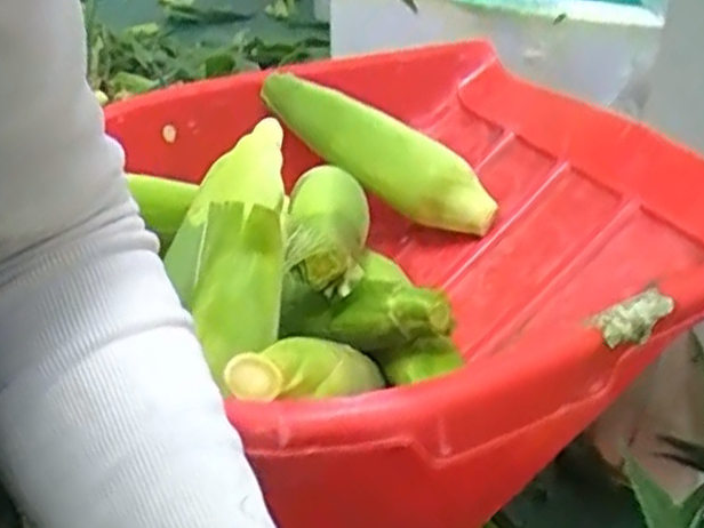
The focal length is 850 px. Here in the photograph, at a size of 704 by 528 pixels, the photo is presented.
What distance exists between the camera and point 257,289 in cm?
48.8

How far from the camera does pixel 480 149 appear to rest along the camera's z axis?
2.396 feet

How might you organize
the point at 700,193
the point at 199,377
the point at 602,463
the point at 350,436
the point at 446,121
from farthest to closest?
the point at 446,121 → the point at 602,463 → the point at 700,193 → the point at 350,436 → the point at 199,377

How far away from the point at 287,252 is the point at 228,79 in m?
0.30

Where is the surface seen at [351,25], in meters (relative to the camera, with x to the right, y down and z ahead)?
(-0.001, -0.257, 0.922)

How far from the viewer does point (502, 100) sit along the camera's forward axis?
2.469 ft

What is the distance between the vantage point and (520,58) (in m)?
0.82

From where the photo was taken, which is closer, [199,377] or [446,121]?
[199,377]

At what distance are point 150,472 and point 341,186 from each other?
367 millimetres

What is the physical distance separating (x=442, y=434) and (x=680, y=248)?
10.37 inches

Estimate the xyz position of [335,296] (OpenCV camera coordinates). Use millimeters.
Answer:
(-10, 20, 523)

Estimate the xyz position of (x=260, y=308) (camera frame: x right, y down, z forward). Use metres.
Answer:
(-0.053, 0.025, 0.488)

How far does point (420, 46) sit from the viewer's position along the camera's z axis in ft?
2.79

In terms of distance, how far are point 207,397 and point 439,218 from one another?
0.38m

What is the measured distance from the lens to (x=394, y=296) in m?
0.52

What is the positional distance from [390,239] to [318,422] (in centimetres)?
38.1

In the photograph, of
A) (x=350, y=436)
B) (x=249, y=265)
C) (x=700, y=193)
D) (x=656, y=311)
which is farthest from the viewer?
(x=700, y=193)

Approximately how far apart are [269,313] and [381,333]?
0.07 m

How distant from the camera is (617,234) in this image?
57.5 centimetres

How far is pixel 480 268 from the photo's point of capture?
62.8 cm

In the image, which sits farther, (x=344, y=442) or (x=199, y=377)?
(x=344, y=442)

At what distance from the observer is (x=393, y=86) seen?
854 millimetres
